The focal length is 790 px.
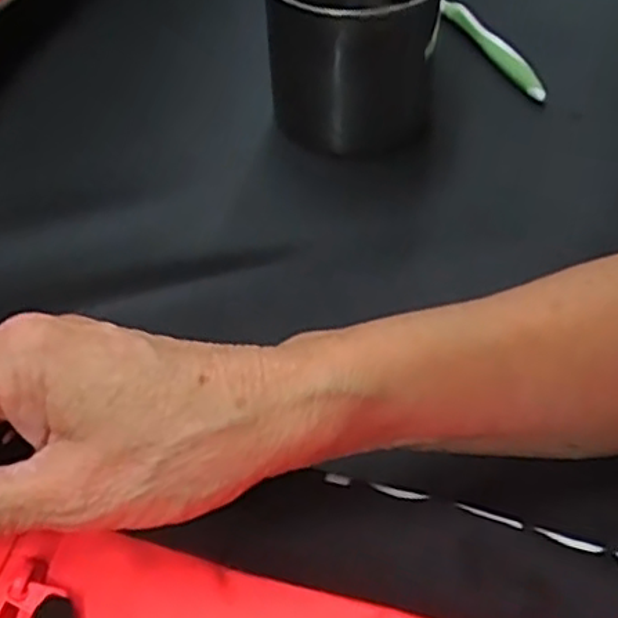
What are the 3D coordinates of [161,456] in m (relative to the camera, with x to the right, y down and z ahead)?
(-0.041, 0.041, 0.222)

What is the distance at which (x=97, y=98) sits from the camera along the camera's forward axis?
455mm

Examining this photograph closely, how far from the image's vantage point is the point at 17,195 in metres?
0.431

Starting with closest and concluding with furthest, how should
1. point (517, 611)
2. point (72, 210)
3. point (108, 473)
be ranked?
point (108, 473) < point (517, 611) < point (72, 210)

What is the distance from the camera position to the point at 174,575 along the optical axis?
25.4cm

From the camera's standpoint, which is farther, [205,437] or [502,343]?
[502,343]

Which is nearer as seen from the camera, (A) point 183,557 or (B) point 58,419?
(B) point 58,419

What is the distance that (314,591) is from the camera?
10.10 inches

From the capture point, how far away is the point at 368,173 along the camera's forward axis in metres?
0.462

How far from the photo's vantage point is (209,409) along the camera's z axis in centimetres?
22.6

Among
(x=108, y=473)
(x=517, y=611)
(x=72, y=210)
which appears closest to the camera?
(x=108, y=473)

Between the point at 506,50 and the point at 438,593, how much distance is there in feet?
1.216

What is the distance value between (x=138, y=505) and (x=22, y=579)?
5.5 cm

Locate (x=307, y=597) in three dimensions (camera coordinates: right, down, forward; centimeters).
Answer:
(0.0, 9.3, 25.5)

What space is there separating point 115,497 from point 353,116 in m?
0.290

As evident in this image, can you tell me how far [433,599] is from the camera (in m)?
0.255

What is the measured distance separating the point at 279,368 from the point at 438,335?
0.172ft

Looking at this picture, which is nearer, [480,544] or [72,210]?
[480,544]

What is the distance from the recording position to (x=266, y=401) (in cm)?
23.1

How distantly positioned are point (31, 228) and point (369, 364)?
252 millimetres

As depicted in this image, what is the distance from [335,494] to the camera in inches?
10.59

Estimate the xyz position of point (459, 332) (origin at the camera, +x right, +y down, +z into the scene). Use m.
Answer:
(0.049, 0.008, 0.254)

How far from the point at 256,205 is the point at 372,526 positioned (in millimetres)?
225
